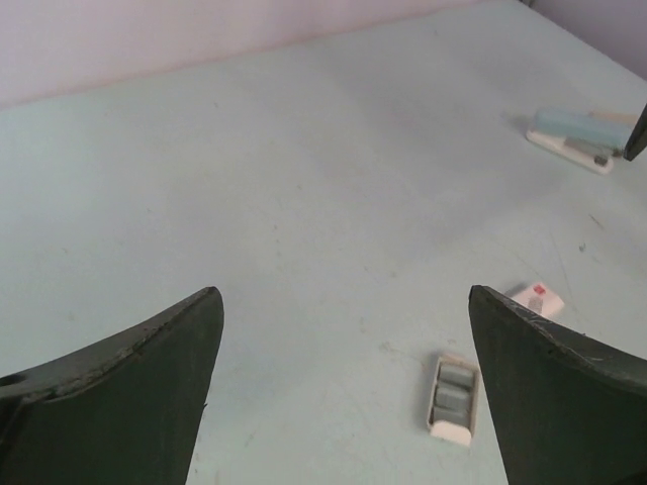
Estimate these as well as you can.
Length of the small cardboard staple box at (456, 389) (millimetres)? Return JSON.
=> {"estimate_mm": 64}
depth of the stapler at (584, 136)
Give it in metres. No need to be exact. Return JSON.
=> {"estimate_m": 0.50}
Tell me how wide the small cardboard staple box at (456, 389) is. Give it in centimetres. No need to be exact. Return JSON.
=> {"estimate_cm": 4}
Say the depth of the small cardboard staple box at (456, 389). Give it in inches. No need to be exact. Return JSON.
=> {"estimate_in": 13}
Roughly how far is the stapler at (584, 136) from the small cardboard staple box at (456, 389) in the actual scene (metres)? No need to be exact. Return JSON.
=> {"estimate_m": 0.34}
